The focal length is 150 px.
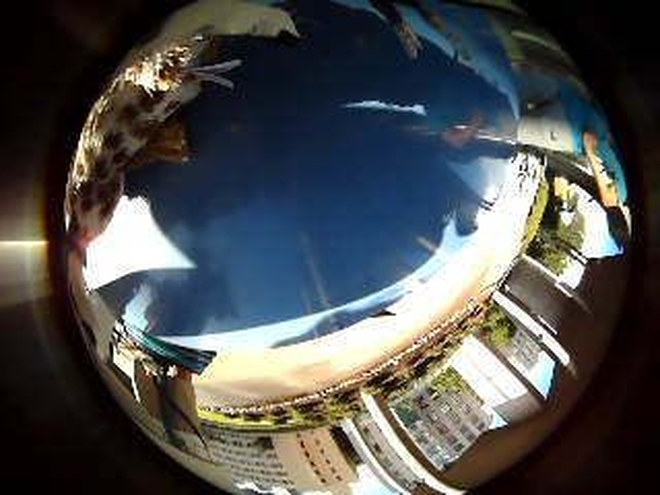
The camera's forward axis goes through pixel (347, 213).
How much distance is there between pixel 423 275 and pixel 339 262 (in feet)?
0.470

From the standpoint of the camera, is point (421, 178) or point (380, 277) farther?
point (380, 277)

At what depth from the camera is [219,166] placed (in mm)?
68

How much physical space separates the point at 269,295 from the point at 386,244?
11.5cm

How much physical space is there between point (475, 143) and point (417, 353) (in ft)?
18.884

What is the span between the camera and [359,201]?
114 mm

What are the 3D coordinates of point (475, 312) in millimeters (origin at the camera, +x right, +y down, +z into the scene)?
(5042, 3216, 4309)

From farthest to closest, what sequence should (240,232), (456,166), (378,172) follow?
(456,166) → (378,172) → (240,232)

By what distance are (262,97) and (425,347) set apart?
5917 mm

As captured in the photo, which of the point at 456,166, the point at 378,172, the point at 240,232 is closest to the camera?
the point at 240,232

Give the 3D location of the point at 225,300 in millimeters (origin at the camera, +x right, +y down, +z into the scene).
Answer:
(-99, 60, 102)

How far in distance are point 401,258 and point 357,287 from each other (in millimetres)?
56

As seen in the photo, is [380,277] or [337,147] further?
[380,277]

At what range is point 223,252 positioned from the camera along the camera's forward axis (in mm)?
89

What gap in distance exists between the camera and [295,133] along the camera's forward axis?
7.9 cm

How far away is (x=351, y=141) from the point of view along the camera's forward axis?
0.306ft

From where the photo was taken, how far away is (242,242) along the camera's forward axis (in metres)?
0.092

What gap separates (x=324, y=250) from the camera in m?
0.120

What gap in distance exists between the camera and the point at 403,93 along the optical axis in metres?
0.089

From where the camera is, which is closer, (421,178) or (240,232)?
(240,232)

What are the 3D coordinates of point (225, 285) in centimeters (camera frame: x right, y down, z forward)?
(-9.2, 4.4, 9.8)

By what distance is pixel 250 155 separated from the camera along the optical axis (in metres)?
0.074

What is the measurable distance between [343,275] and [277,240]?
6.8 centimetres
